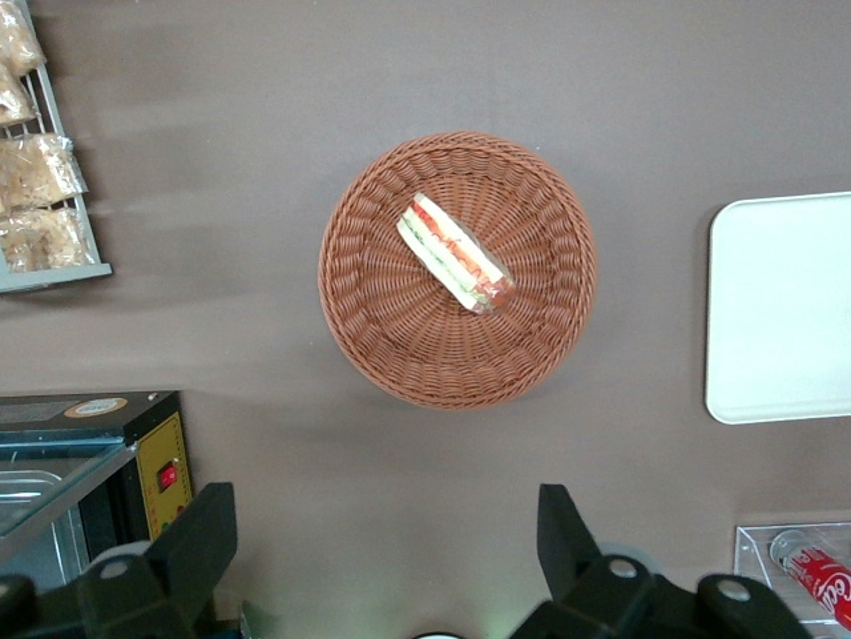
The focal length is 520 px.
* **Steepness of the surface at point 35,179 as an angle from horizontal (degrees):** 8°
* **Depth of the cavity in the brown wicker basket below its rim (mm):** 45 mm
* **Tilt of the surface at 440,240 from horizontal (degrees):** 43°
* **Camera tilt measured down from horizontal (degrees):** 79°
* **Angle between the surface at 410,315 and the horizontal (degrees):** 1°
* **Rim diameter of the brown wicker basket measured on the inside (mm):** 274 mm
